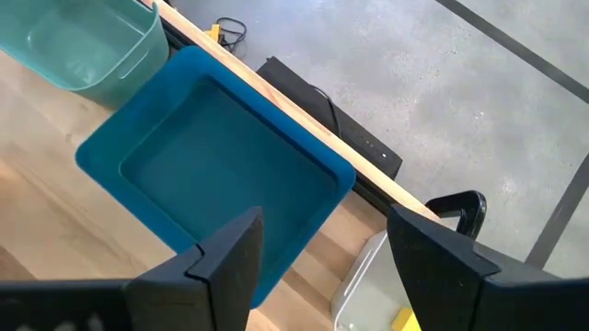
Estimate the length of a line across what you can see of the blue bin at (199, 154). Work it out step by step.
True size: about 19.3 cm
Edge pixels: (161, 237), (267, 100)
Size in the image = sqrt((267 - 161)^2 + (237 - 100)^2) = 173 px
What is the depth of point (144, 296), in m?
0.040
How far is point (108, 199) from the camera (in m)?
0.368
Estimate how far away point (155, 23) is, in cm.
35.2
